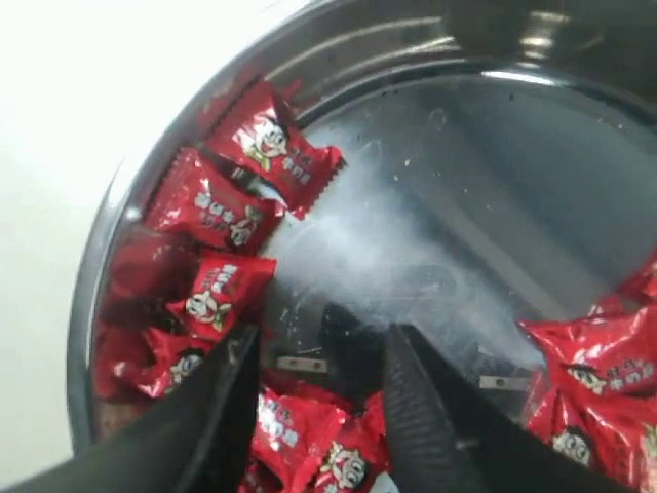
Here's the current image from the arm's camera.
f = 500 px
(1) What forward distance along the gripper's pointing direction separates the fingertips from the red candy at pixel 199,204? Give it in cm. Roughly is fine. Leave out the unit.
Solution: 5
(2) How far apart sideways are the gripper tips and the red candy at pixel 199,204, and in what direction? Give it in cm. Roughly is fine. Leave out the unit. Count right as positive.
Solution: -4
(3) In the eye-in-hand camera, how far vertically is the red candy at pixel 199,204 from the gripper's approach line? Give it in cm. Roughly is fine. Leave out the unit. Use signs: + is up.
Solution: 2
